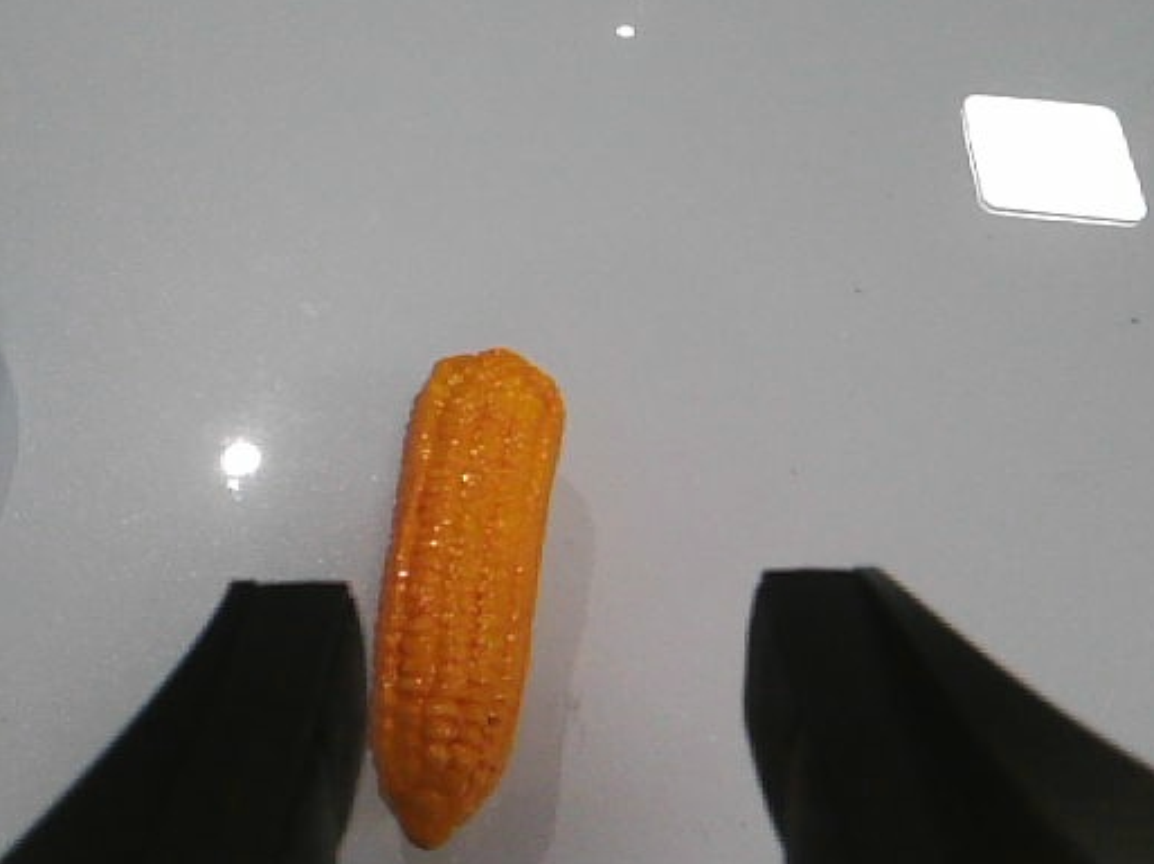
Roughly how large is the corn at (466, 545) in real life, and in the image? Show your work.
True span ~ 13.3 cm
Edges: (423, 847), (495, 350)
Span in pixels = sqrt((495 - 423)**2 + (847 - 350)**2) = 502 px
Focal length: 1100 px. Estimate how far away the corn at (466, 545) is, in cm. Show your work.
Depth = focal length * true span / span in pixels = 1100 * 13.3 / 502 = 29.1 cm
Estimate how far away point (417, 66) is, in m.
0.456
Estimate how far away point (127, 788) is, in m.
0.083
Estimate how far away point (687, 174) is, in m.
0.428
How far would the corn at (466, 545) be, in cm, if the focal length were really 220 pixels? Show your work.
Depth = focal length * true span / span in pixels = 220 * 13.3 / 502 = 5.8 cm
